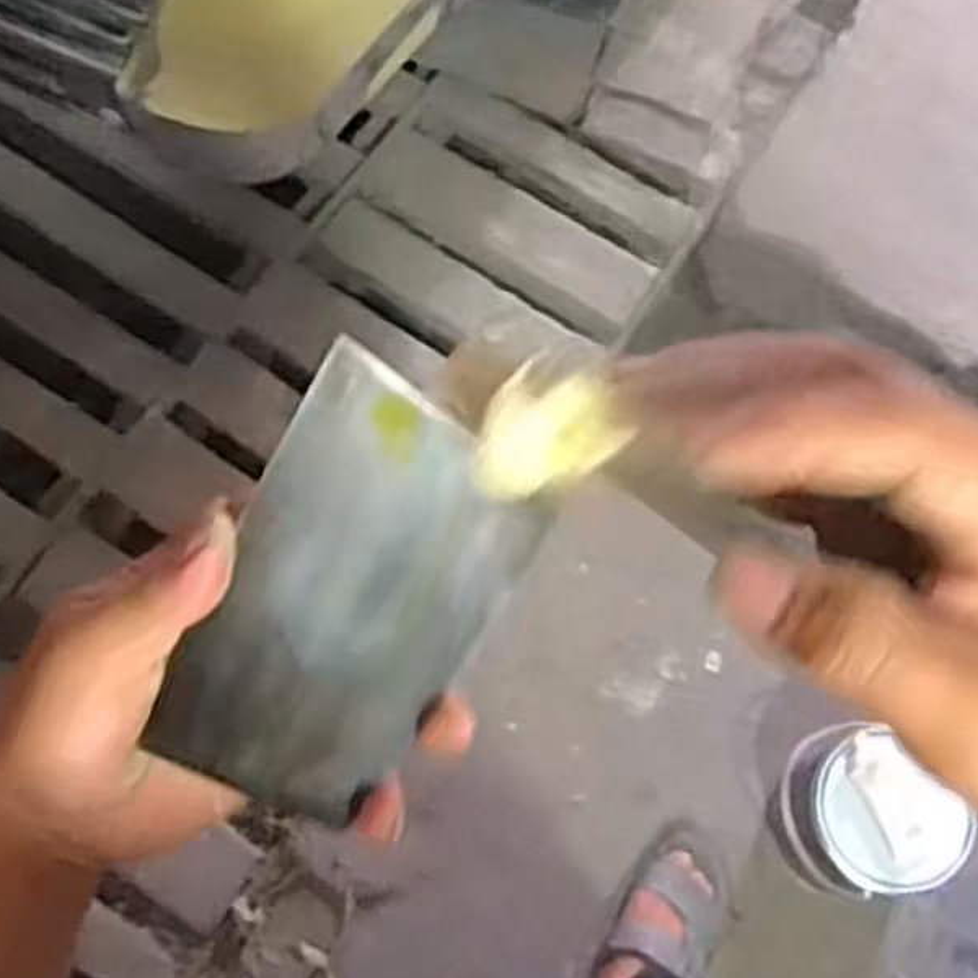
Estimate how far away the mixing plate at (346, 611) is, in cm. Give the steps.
Opposite edges: (449, 417), (246, 799)
True span: about 12.0 cm
Span in pixels = sqrt((449 - 246)^2 + (799 - 417)^2) = 433 px
Focal length: about 1260 px
Depth = focal length * true span / span in pixels = 1260 * 12.0 / 433 = 34.9 cm
